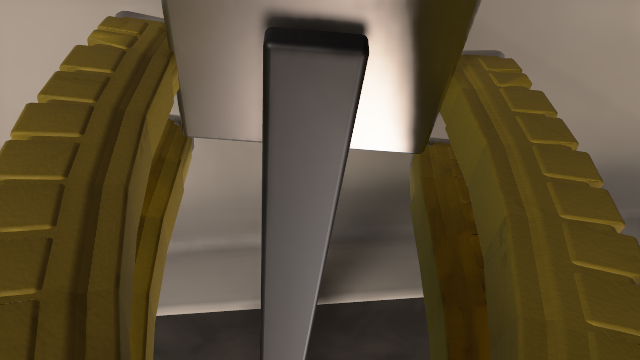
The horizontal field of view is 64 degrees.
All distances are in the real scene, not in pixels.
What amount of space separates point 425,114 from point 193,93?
61mm

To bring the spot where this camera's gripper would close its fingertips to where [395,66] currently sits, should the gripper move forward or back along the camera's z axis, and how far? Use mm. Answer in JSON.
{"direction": "back", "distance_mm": 22}

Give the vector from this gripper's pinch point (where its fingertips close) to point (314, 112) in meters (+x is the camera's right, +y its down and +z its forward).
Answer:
(0.002, 0.003, -0.018)

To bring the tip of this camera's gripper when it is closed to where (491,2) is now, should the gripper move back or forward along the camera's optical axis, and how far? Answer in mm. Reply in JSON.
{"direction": "forward", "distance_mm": 53}

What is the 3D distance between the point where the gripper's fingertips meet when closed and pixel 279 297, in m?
0.093

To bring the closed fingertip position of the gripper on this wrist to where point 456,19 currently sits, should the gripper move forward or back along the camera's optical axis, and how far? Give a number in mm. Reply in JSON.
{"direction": "back", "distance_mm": 33}

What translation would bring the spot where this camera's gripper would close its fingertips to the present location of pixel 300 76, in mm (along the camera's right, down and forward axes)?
(-1, -5, -27)

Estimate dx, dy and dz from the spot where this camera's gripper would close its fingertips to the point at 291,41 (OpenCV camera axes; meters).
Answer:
(-0.003, -0.011, -0.033)

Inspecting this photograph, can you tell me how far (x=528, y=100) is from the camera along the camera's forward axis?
11.9 cm

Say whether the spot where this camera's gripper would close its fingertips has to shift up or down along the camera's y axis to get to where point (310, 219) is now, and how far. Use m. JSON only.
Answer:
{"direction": "down", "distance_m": 0.032}

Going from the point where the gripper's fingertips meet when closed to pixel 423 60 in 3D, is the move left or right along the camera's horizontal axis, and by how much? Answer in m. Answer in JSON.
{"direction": "right", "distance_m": 0.028}

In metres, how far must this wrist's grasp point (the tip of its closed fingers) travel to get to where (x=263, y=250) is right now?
0.059

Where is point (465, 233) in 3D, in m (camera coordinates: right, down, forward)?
(0.036, 0.013, 0.127)

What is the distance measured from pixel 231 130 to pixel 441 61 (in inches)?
2.32

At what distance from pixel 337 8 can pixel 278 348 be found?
0.188 meters

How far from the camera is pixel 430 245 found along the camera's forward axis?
0.416 ft

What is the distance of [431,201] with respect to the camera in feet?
0.447

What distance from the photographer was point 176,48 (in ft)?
0.393

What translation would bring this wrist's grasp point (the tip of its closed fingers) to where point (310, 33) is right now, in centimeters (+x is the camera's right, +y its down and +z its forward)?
(0.1, -1.3, -3.1)

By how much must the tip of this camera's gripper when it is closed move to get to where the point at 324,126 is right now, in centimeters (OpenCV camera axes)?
(0.4, 0.6, -1.5)
